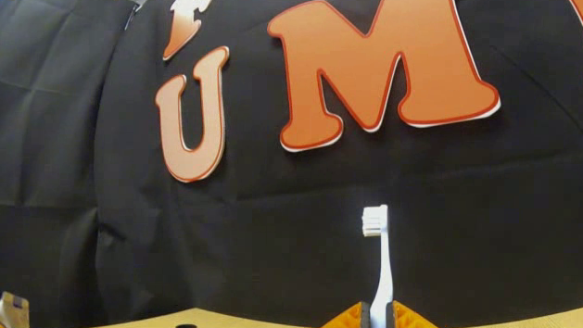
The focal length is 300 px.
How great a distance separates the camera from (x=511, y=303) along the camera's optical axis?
31.0 cm

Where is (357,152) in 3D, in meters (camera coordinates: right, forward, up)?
(0.097, 0.432, 0.020)

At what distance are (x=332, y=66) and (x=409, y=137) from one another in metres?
0.177

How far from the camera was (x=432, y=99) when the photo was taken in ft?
1.197

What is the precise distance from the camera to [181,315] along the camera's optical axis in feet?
2.161

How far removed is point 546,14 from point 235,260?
2.495 feet

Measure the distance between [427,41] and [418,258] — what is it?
14.43 inches

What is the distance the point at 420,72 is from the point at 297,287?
1.525ft

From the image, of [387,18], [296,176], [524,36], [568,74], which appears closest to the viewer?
[568,74]

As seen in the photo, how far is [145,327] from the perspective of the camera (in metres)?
0.554

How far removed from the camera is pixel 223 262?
0.609 m

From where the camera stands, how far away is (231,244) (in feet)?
1.953

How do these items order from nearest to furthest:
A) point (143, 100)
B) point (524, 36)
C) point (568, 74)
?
point (568, 74) < point (524, 36) < point (143, 100)

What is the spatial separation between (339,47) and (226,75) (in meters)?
0.252

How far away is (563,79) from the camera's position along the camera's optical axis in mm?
260

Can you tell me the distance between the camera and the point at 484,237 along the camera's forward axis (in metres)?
0.336

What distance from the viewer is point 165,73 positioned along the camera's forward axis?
74.2 centimetres

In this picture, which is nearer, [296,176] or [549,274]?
[549,274]

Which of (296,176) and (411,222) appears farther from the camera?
(296,176)

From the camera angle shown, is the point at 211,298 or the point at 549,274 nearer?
the point at 549,274

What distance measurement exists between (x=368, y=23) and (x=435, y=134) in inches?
8.96

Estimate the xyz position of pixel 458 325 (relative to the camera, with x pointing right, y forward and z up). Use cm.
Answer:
(25.2, 35.7, -30.1)

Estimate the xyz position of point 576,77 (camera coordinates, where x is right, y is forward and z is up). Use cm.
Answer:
(37.4, 24.8, 15.0)
